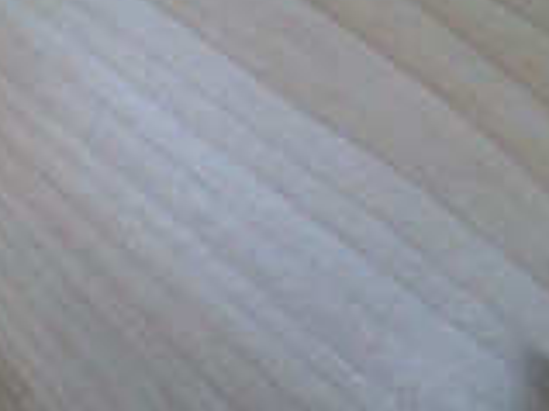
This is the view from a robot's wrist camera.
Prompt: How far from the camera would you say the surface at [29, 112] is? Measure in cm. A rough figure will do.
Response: Around 12 centimetres.

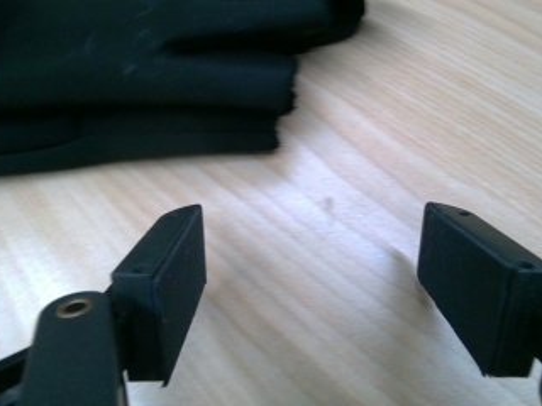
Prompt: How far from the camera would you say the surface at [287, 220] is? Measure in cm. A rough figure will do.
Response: Around 12 centimetres.

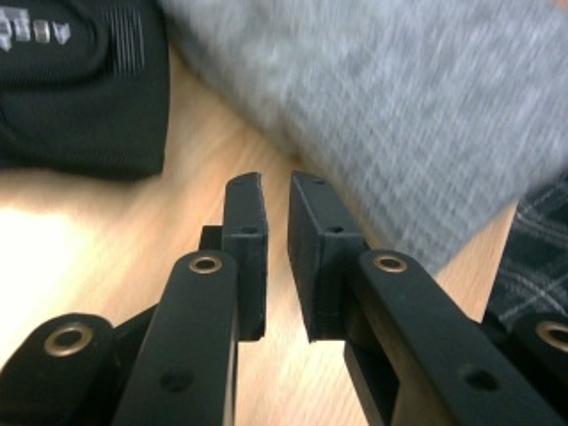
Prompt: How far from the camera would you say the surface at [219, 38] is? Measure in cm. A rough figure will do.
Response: Around 15 centimetres.

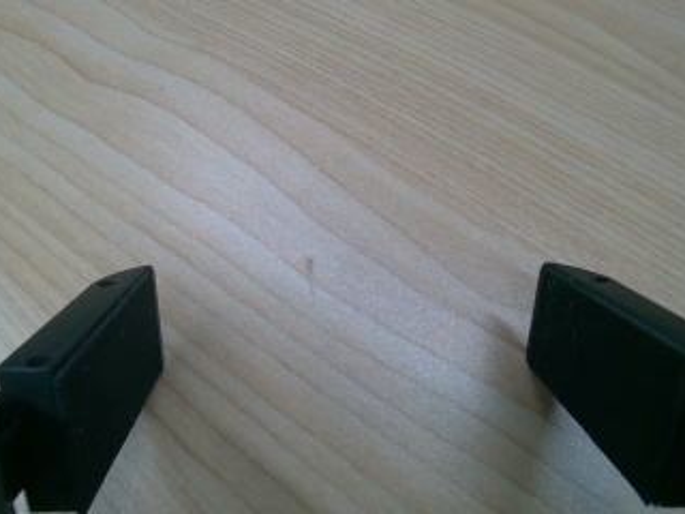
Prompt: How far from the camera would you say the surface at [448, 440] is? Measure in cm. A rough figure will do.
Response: Around 10 centimetres.

